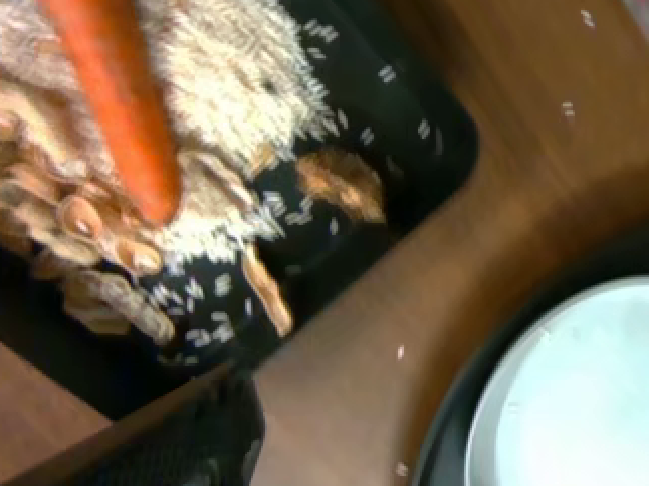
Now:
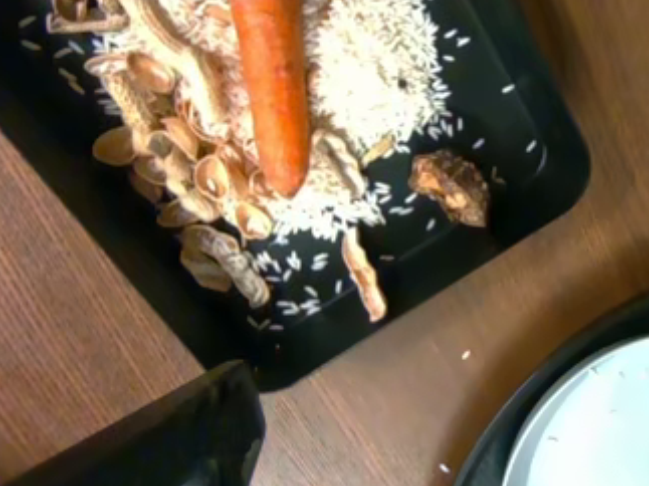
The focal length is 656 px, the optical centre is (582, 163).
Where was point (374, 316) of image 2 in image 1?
[282, 331]
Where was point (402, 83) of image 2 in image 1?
[270, 87]
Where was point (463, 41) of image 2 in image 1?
[331, 36]
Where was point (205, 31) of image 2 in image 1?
[38, 67]
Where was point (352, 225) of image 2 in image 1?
[249, 242]
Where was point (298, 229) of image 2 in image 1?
[191, 257]
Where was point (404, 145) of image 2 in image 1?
[287, 150]
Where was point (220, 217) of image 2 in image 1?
[101, 259]
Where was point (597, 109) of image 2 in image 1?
[486, 79]
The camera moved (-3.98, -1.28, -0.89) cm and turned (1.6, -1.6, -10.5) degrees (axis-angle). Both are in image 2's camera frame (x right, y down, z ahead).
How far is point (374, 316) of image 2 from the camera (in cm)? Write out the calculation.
In image 1: (282, 331)
Lens distortion: small
With the camera's turn undone = (282, 331) rotated by (-1.6, 1.6, 10.5) degrees = (275, 293)
Parallax in x = 275 − 374 = -99 px
Pixels from centre = 275 − 582 = -307 px
Depth = (focal length × move right − pixels from centre × move ahead) / parallax = (656 × (-3.98) − (-307) × (-0.89)) / (-99) = (-2610.88 − 273.23) / (-99) = -2884.11 / (-99) = 29.1 cm
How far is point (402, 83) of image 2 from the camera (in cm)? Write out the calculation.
In image 1: (270, 87)
Lens distortion: small
With the camera's turn undone = (270, 87) rotated by (-1.6, 1.6, 10.5) degrees = (310, 53)
Parallax in x = 310 − 402 = -92 px
Pixels from centre = 310 − 582 = -272 px
Depth = (focal length × move right − pixels from centre × move ahead) / parallax = (656 × (-3.98) − (-272) × (-0.89)) / (-92) = (-2610.88 − 242.08) / (-92) = -2852.96 / (-92) = 31.0 cm
